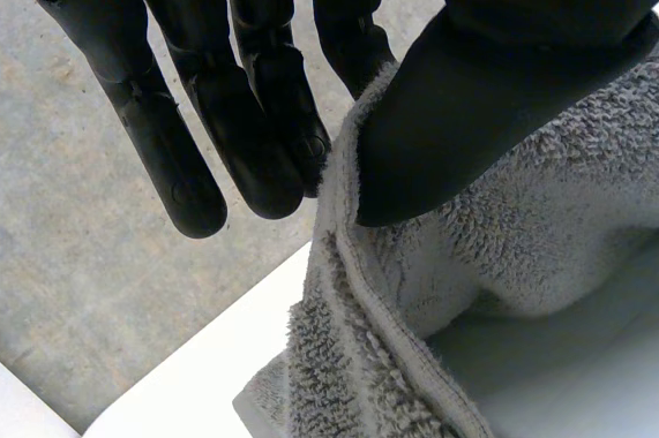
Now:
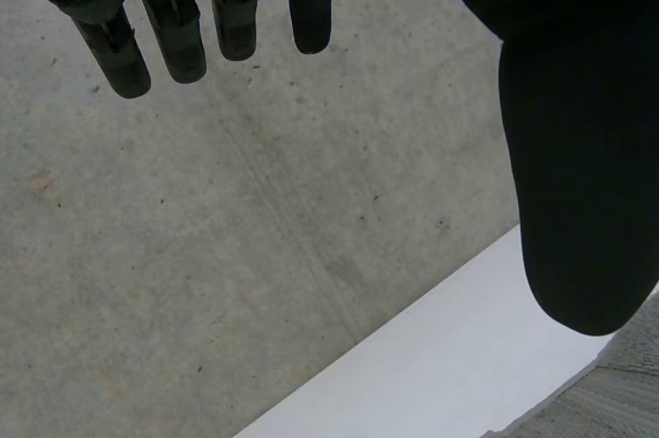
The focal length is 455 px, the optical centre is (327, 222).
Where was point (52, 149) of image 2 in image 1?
[66, 37]
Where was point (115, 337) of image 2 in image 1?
[153, 203]
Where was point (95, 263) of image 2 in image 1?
[124, 141]
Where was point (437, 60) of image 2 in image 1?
out of view
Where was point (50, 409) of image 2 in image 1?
[110, 265]
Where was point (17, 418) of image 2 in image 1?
[86, 273]
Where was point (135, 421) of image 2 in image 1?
[181, 271]
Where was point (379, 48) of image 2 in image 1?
out of view
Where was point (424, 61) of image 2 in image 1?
out of view
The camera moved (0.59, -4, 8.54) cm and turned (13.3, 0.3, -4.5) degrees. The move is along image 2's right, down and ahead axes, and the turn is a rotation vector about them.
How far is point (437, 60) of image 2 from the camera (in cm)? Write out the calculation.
Same point in image 1: out of view, so can't triangulate
Depth ≈ 76.4 cm
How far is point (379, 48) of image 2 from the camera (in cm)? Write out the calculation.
Same point in image 1: out of view, so can't triangulate
Depth ≈ 73.3 cm
